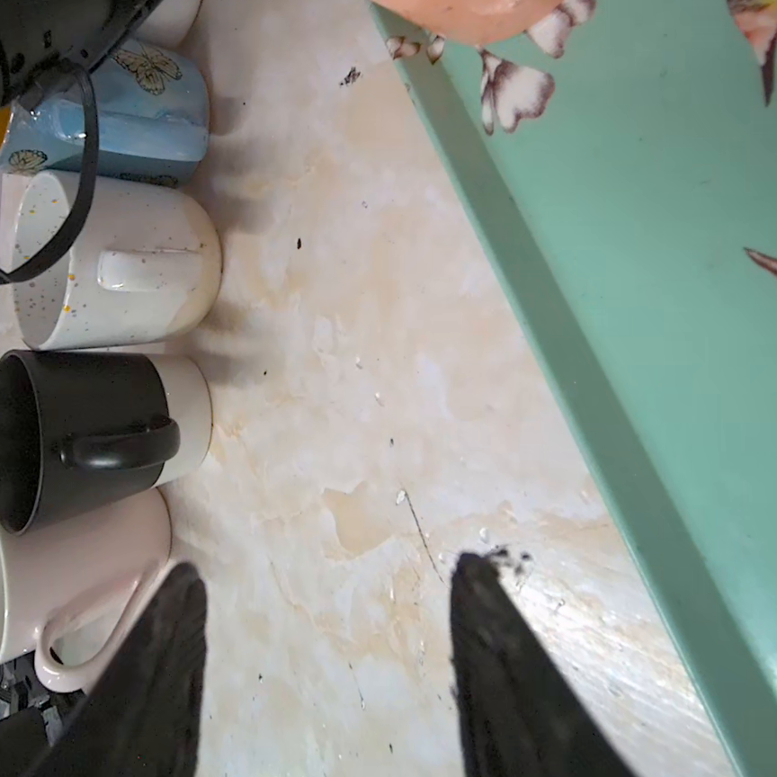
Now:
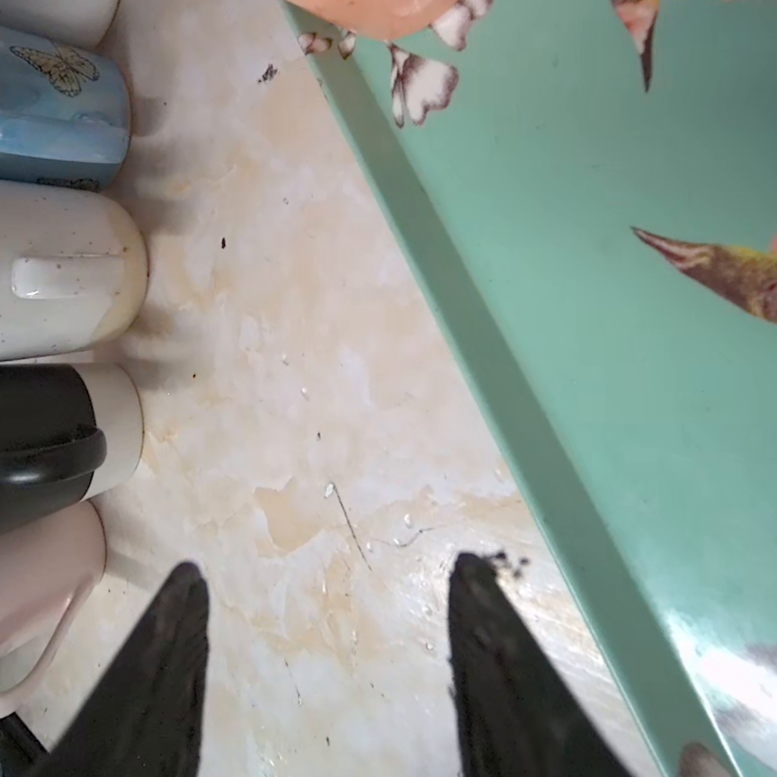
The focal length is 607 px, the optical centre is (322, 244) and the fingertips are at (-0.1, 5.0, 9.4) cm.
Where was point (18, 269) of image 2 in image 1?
[104, 261]
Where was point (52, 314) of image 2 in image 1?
[133, 306]
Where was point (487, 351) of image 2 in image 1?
[578, 368]
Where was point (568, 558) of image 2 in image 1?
[662, 589]
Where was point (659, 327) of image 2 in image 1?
[773, 354]
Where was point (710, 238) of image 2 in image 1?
out of view
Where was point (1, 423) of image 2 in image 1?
[83, 408]
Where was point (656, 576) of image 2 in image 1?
[758, 617]
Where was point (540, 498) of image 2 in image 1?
[632, 525]
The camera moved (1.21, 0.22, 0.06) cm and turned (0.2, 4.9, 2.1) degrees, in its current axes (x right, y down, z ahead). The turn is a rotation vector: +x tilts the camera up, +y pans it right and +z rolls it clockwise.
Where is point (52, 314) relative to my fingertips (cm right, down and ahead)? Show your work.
Same point in image 1: (133, 306)
Lens distortion: small
Corrected for the turn = (133, 306) rotated by (-0.2, -4.9, -2.1) degrees = (77, 318)
Disparity in x = 77 − 52 = 25 px
Pixels from centre = 77 − 322 = -245 px
Depth = (focal length × move right − pixels from centre × move ahead) / disparity = (607 × 1.21 − (-245) × 0.06) / 25 = (734.47 − (-14.7)) / 25 = 749.17 / 25 = 30.0 cm
Right of the camera ≈ -13.3 cm
Down from the camera ≈ 3.3 cm
Offset = (right, down, depth) − fingertips = (-13.3, 3.3, 30.0) − (-0.1, 5.0, 9.4) = (-13.2, -1.7, 20.6) cm
Between the fingers? no
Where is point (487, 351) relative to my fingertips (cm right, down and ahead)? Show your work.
Same point in image 1: (578, 368)
Lens distortion: small
Corrected for the turn = (578, 368) rotated by (-0.2, -4.9, -2.1) degrees = (523, 358)
Disparity in x = 523 − 487 = 36 px
Pixels from centre = 523 − 322 = 201 px
Depth = (focal length × move right − pixels from centre × move ahead) / disparity = (607 × 1.21 − 201 × 0.06) / 36 = (734.47 − 12.06) / 36 = 722.41 / 36 = 20.1 cm
Right of the camera ≈ 5.5 cm
Down from the camera ≈ 3.3 cm
Offset = (right, down, depth) − fingertips = (5.5, 3.3, 20.1) − (-0.1, 5.0, 9.4) = (5.6, -1.7, 10.7) cm
Between the fingers? no
